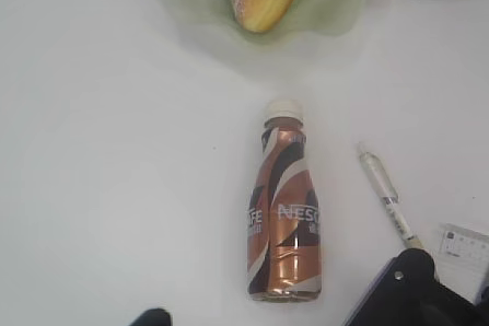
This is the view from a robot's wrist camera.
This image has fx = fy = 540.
How long is it, the bottle at pixel (x=283, y=221)?
a: 6.5 in b: 12.2 in c: 3.4 in d: 1.8 in
a
Give me the width of the bottle at pixel (x=283, y=221), please.
a: 3.6 in b: 2.0 in
b
